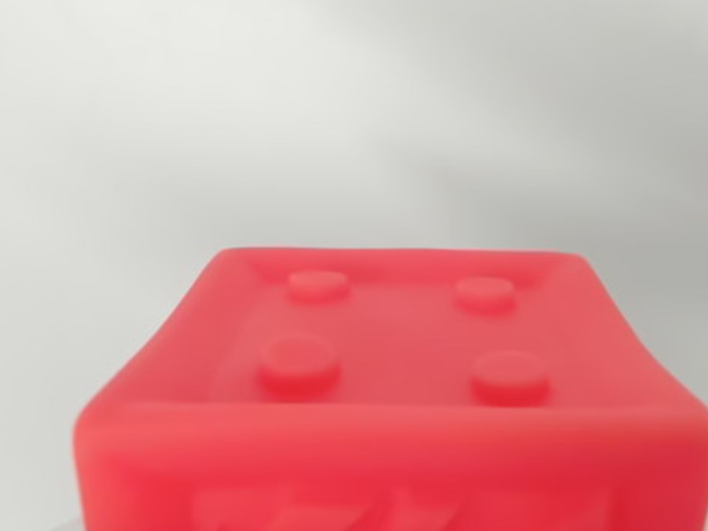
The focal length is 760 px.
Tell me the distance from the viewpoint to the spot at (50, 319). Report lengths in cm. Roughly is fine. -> approx. 24 centimetres
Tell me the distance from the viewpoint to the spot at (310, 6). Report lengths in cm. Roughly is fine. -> approx. 21 centimetres
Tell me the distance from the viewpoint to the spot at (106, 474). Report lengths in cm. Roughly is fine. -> approx. 7 centimetres
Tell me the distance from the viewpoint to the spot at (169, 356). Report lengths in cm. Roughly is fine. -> approx. 8 centimetres
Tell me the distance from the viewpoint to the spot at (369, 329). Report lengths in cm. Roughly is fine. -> approx. 9 centimetres
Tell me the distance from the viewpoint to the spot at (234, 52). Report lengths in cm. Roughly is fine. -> approx. 22 centimetres
